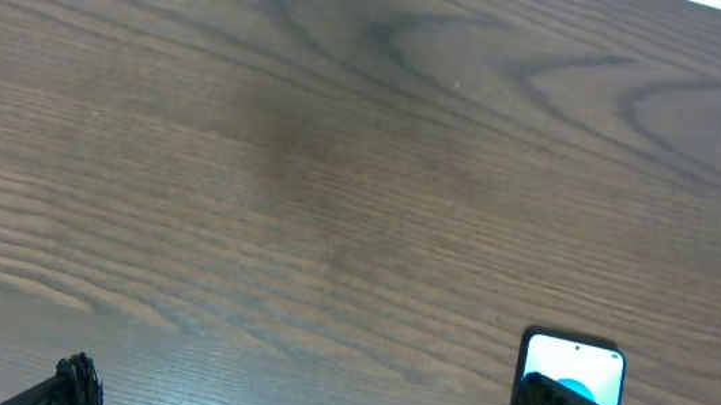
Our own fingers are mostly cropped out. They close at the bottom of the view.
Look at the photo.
how far do I still have to push forward to be even with the phone located at (578,359)
a. 17.8 cm
b. 28.6 cm
a.
What direction, left or right, puts the gripper in line with the phone located at (578,359)?
a. right
b. left
a.
